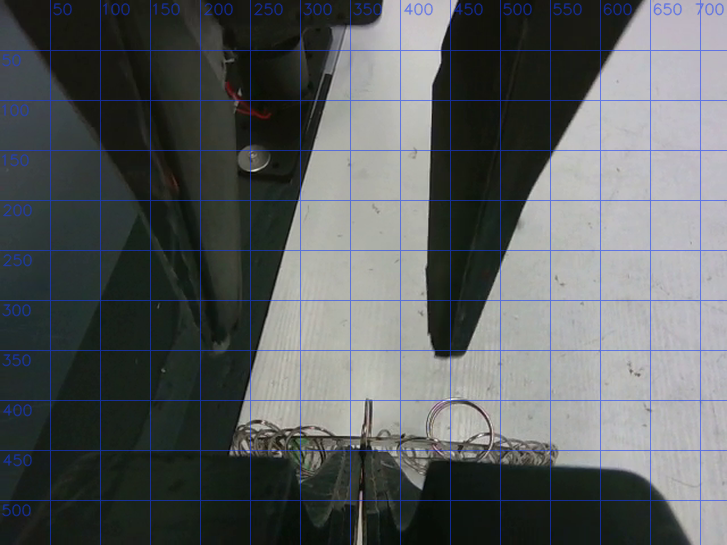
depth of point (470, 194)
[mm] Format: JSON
{"result_mm": 82}

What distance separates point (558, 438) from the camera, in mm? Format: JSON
{"result_mm": 279}

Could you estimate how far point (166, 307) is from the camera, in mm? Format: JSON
{"result_mm": 341}

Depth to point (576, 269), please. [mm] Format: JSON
{"result_mm": 322}

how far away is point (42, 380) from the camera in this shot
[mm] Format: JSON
{"result_mm": 333}

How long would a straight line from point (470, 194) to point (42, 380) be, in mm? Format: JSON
{"result_mm": 374}

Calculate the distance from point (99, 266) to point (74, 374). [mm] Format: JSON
{"result_mm": 81}

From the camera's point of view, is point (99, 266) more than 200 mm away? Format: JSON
{"result": true}

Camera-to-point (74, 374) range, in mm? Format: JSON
{"result_mm": 326}

